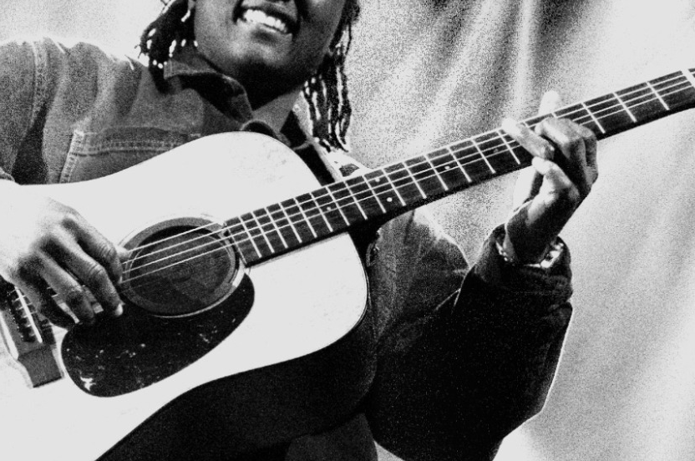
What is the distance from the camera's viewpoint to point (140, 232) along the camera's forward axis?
2210mm

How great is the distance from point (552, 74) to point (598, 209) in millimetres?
650

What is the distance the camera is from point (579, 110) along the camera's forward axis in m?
2.53

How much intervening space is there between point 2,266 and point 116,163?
482 mm

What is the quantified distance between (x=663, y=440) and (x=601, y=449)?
31cm

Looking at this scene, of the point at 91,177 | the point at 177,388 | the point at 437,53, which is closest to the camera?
the point at 177,388

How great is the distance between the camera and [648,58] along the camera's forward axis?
217 inches

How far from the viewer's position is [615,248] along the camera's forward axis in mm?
5549

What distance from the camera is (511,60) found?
5274 mm

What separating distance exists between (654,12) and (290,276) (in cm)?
385

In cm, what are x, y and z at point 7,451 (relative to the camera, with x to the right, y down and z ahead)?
(-52, 34, 187)

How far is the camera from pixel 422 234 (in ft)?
8.83

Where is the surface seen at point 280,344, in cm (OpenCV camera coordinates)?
(-11, 19, 207)

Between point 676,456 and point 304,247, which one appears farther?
point 676,456

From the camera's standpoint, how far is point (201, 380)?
2.00m

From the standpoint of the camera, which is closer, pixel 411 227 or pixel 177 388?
pixel 177 388

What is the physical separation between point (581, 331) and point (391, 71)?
1.43 m

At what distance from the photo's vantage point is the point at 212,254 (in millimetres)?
2177

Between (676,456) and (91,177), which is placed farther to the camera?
(676,456)

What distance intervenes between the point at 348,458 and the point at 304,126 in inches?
29.6

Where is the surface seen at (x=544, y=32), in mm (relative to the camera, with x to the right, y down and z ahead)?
(843, -853, 5381)

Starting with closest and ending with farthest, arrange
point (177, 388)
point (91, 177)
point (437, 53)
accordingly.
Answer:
point (177, 388) → point (91, 177) → point (437, 53)

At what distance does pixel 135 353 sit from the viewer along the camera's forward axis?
202 cm
